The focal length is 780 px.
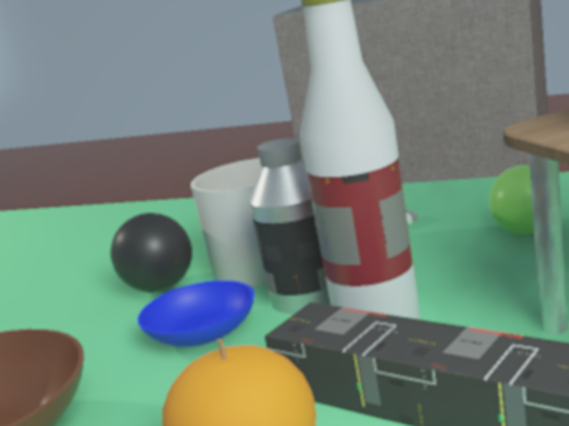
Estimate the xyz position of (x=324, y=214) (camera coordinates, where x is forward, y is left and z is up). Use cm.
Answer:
(49.6, -2.6, -0.1)

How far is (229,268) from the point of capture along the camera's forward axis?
25.26 inches

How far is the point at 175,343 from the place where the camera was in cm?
53.6

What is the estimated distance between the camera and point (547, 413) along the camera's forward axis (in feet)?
1.16

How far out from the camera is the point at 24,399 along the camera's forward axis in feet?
1.69

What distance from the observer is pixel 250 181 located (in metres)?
0.70

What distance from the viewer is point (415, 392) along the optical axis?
15.77 inches

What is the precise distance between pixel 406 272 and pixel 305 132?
0.373 feet

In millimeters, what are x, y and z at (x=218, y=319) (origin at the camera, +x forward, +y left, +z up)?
(582, 49, -79)

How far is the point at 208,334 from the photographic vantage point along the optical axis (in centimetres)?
53.1

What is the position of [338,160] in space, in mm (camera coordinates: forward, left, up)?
(475, -33, 32)

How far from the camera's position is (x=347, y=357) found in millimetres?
423

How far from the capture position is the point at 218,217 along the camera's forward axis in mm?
627
